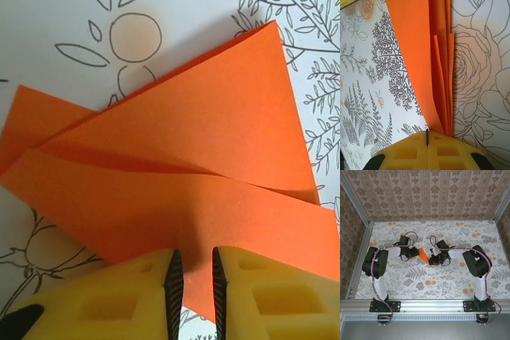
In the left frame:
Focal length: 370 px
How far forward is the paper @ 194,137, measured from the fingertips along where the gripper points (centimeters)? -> 1.2cm
